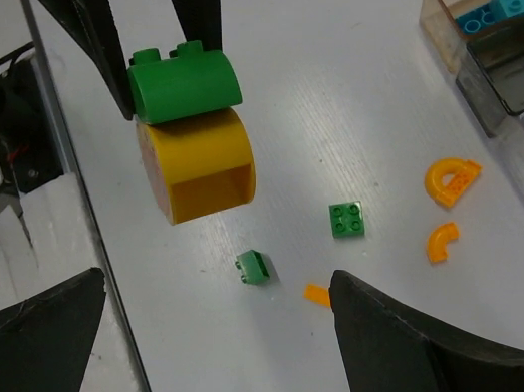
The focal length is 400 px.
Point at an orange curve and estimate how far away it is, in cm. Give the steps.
Position in the image: (442, 243)
Endpoints: (430, 261), (451, 221)
Apparent size = √((451 − 430)² + (261 − 221)²) = 45 px
Real size ≈ 4.4 cm
Distance = focal length × real size ÷ apparent size = 400 × 4.4 ÷ 45 = 39.1 cm
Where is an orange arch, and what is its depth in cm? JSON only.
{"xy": [452, 182], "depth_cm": 37.9}
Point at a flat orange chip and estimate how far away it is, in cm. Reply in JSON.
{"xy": [317, 293], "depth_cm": 40.4}
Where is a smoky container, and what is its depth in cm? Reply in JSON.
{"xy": [512, 83], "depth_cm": 38.4}
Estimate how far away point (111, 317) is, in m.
0.47
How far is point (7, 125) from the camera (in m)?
0.51
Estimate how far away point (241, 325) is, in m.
0.43
